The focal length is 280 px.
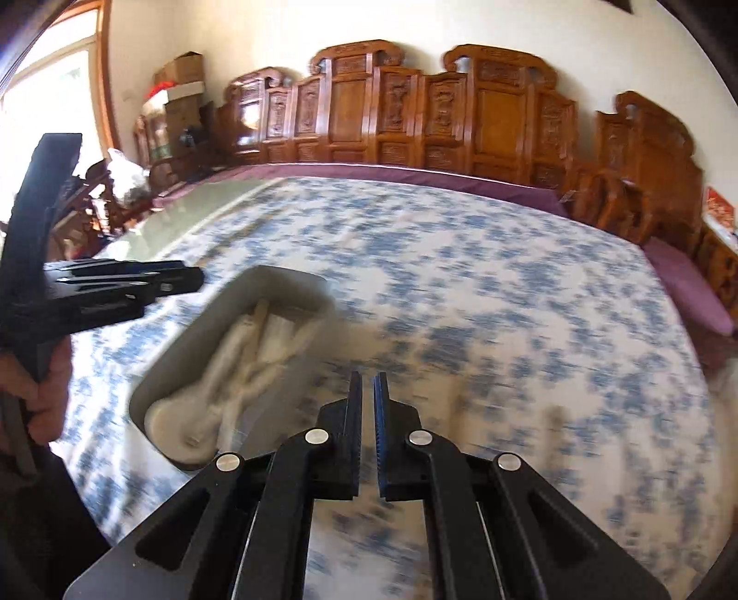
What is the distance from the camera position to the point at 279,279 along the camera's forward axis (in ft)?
0.970

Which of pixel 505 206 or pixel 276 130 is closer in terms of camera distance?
pixel 505 206

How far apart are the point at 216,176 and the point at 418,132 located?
1.183 m

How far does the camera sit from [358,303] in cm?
32.2

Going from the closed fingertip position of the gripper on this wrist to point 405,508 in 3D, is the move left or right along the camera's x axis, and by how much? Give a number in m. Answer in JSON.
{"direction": "right", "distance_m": 0.025}

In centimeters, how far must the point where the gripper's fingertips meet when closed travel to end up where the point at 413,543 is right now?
12.3

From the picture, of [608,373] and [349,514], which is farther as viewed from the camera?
[608,373]

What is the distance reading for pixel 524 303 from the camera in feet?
1.011

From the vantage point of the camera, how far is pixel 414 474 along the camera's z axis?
0.069 meters

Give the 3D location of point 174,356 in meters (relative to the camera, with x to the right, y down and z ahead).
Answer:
(-0.178, 0.041, 0.216)

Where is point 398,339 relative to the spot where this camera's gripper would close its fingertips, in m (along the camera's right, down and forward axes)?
(0.029, -0.009, 0.149)

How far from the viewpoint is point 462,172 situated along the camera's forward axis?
3.561 ft

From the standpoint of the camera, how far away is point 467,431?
0.666 feet

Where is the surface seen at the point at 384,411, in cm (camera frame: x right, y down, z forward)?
(0.6, 3.5, 9.5)

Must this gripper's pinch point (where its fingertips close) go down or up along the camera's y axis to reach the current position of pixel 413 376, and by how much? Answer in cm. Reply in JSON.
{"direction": "down", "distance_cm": 2.1}

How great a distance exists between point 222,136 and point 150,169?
0.559m

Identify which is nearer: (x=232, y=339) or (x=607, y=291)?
(x=232, y=339)

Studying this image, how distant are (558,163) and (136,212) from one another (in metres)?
2.271

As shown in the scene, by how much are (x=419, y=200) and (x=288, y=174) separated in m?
0.882

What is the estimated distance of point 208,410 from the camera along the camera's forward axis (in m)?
0.198

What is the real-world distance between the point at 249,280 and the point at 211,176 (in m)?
1.617

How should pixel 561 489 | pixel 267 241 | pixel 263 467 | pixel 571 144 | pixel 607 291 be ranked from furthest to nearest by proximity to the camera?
pixel 571 144
pixel 267 241
pixel 607 291
pixel 561 489
pixel 263 467

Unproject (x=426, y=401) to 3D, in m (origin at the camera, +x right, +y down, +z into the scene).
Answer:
(0.050, 0.075, 0.226)

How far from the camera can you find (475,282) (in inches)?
13.28

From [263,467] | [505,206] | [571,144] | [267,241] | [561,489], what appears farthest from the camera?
[571,144]

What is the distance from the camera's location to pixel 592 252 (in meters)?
0.403

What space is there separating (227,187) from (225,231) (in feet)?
1.257
